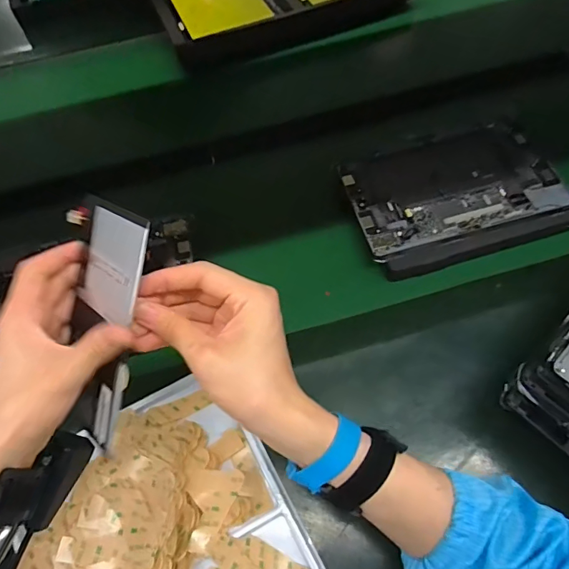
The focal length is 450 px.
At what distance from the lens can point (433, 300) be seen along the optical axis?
518 millimetres

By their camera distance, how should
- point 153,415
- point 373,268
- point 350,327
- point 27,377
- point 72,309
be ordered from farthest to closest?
1. point 373,268
2. point 350,327
3. point 153,415
4. point 72,309
5. point 27,377

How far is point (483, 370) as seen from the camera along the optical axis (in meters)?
0.476

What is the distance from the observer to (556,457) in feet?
1.557

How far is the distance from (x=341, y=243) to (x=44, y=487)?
401 millimetres

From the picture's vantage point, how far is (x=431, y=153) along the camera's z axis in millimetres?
613

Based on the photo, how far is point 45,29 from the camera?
0.932 metres

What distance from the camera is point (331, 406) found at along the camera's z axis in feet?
1.523

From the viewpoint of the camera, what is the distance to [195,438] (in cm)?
43.4

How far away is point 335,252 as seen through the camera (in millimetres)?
561

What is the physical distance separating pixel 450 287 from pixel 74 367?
0.410m

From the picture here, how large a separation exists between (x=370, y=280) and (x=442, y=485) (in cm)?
27.2

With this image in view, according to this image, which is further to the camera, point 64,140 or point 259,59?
point 259,59

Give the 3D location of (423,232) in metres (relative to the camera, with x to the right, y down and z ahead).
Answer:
(0.167, -0.062, 0.543)

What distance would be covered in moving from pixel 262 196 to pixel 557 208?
365 millimetres

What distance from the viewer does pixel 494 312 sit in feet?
1.662

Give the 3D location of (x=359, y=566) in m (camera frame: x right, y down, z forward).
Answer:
(0.067, 0.254, 0.389)

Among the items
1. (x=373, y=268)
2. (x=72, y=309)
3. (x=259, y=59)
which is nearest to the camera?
(x=72, y=309)

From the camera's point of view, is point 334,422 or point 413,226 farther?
point 413,226

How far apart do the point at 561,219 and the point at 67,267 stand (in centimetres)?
54.3

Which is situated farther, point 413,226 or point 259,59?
point 259,59

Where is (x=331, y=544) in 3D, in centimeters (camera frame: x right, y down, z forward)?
(4.3, 23.8, 39.7)

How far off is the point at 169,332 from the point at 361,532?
263 mm
